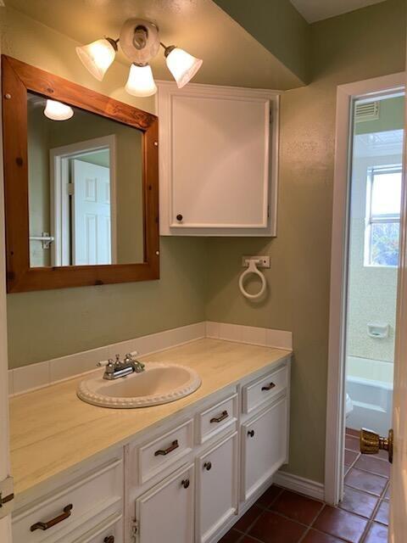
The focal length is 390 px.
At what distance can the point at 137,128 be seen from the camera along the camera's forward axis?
1903mm

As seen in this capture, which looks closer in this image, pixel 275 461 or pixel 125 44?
pixel 125 44

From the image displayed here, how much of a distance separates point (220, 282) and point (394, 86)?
138 centimetres

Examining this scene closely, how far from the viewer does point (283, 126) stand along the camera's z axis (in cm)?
216

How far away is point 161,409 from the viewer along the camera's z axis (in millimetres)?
1357

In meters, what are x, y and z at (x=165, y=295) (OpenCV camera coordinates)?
(-0.21, 0.13, 2.18)

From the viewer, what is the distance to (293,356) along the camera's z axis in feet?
7.25

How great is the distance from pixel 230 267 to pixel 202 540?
1396 millimetres

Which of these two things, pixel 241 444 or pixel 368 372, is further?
pixel 368 372

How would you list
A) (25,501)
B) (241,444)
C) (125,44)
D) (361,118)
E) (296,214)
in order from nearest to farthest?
1. (25,501)
2. (125,44)
3. (241,444)
4. (296,214)
5. (361,118)

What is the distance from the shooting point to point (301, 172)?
6.99ft

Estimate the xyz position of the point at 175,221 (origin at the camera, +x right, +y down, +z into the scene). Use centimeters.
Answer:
(-14, -26, 205)

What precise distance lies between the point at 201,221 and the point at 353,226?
227cm

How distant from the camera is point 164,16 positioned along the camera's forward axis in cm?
146

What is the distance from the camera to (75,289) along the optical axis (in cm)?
169

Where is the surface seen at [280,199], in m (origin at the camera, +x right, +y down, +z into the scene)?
(0.43, -0.40, 2.20)

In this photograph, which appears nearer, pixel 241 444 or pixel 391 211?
pixel 241 444

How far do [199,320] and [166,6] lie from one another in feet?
5.42

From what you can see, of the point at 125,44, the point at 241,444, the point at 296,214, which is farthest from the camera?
the point at 296,214

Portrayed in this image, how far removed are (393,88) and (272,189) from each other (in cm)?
74

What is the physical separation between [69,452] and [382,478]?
6.83 ft

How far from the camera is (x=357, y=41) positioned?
6.35 ft

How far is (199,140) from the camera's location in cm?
204
